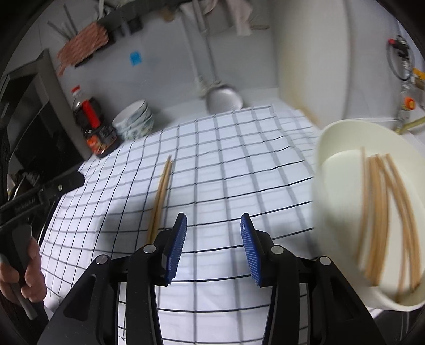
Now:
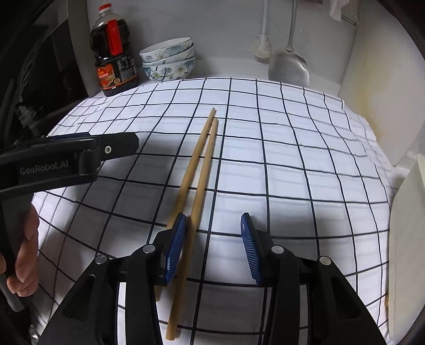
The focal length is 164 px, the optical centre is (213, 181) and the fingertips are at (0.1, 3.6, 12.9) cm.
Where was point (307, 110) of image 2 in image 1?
[237, 129]
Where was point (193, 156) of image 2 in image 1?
[156, 191]
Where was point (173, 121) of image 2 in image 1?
[144, 171]
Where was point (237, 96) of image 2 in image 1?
[184, 139]
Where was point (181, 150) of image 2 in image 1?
[150, 189]
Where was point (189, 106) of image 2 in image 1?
[153, 157]
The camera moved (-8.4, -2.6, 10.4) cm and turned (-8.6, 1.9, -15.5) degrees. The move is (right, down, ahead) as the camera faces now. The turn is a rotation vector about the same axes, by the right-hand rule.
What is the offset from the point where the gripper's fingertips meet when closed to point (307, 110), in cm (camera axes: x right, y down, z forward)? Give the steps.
Match in image 1: (237, 129)
Lens distortion: too large to triangulate
Depth ≈ 23.2 cm
Right of the camera ≈ 16.4 cm
Down from the camera ≈ -12.4 cm
From the fingertips = (right, down, depth) - fingertips = (16.4, -12.4, 23.2) - (0.1, 3.6, 12.9) = (16.3, -16.0, 10.3) cm
Between the fingers? no
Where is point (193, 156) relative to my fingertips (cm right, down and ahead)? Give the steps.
Match in image 1: (156, 191)
Lens distortion: too large to triangulate
Depth ≈ 16.8 cm
Right of the camera = (x - centre x) · depth / focal length = (193 - 213) · 16.8 / 164 = -2.0 cm
Down from the camera = (y - centre y) · depth / focal length = (156 - 181) · 16.8 / 164 = -2.6 cm
From the fingertips = (right, down, depth) - fingertips = (-2.0, -2.6, 16.8) - (0.1, 3.6, 12.9) = (-2.1, -6.2, 3.9) cm
Between the fingers? no
